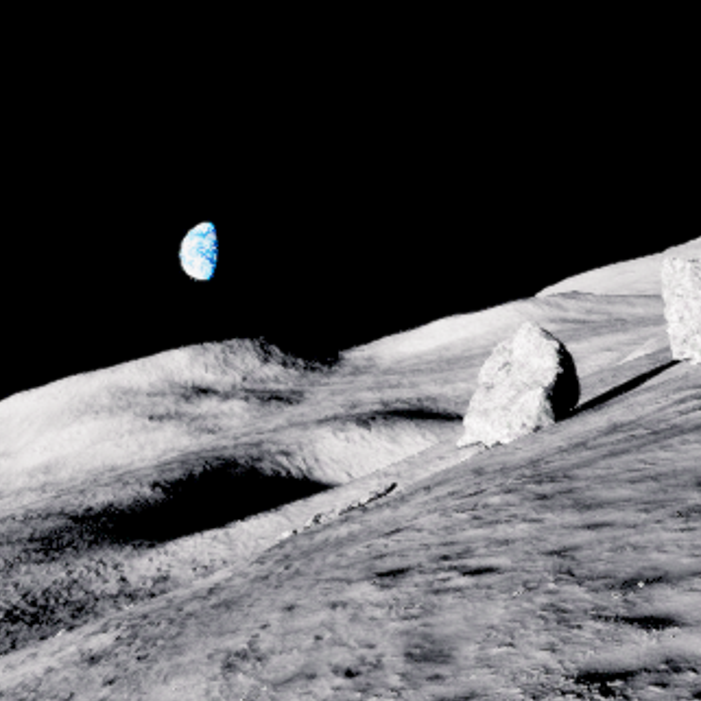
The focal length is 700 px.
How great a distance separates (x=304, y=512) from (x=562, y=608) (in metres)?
64.2

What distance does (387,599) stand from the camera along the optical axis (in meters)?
11.2

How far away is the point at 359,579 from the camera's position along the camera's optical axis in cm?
1321

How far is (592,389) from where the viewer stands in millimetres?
58364

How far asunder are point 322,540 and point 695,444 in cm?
1361

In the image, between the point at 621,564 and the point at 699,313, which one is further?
the point at 699,313

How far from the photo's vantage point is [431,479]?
3209 cm

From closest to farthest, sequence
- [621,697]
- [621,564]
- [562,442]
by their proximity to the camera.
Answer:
[621,697] → [621,564] → [562,442]

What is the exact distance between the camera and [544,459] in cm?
2193

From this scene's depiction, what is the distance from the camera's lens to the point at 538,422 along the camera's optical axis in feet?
123

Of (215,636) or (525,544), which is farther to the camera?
(215,636)

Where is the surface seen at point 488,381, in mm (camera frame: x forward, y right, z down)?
(42384, 7958, 1420)

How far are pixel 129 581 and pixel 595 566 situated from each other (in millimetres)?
65365

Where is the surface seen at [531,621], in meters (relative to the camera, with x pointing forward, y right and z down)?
(8.20, 1.89, 2.75)

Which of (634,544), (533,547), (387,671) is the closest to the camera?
(387,671)

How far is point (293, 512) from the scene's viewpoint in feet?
239

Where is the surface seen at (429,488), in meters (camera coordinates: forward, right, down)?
(28.83, 2.98, 5.03)

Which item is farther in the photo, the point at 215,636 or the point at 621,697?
the point at 215,636

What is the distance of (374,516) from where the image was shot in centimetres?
2625

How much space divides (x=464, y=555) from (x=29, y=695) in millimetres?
8912

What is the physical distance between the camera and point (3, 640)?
5617 cm

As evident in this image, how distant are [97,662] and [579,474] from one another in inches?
412

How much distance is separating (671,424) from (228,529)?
63.9 meters
